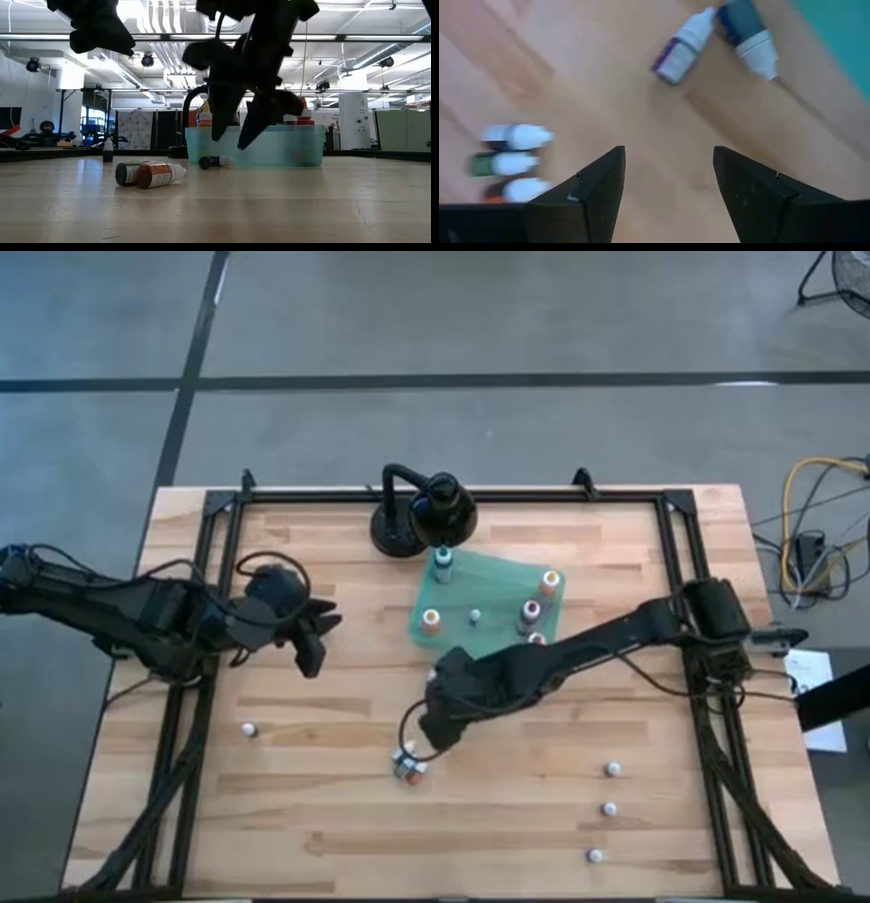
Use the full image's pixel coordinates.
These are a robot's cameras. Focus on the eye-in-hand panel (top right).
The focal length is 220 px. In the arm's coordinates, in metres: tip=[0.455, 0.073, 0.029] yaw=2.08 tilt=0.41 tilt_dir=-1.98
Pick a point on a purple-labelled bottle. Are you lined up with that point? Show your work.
Purple-labelled bottle: pixel (682, 49)
Where the gripper would land: (682, 148)
Gap right in the picture ≈ 0.001 m
Gap up in the picture ≈ 0.058 m
Picture right, in the arm's axes = (cos(yaw), sin(yaw)) = (cos(2.08), sin(2.08)) = (-0.487, 0.873)
Picture up, in the arm's axes = (-sin(yaw), cos(yaw)) = (-0.873, -0.487)
Move = gap right × picture right + gap up × picture up = 0.001 × (-0.487, 0.873) + 0.058 × (-0.873, -0.487) = (-0.051, -0.027) m
New position = tip + move = (0.455, 0.073) + (-0.051, -0.027) = (0.404, 0.046) m
Length of the move = √((-0.051)² + (-0.027)²) = 0.058 m
Lined up (within 0.02 m)? 0.058 ≥ 0.02, so no
